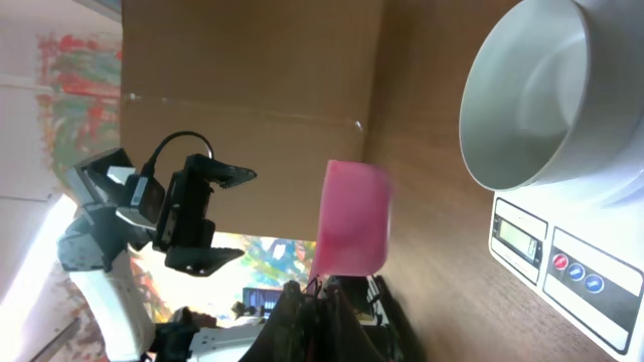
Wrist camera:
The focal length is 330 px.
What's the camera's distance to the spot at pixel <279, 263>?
The camera is 2.809 m from the spot at pixel <279, 263>.
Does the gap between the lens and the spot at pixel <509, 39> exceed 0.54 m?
no
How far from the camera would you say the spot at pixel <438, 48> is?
About 0.537 m from the camera.
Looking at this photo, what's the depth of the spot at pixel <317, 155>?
About 1.046 m.
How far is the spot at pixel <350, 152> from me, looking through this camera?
The spot at pixel <350, 152> sits about 1.048 m away.
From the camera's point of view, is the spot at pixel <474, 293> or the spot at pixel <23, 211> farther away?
I'd go with the spot at pixel <23, 211>.
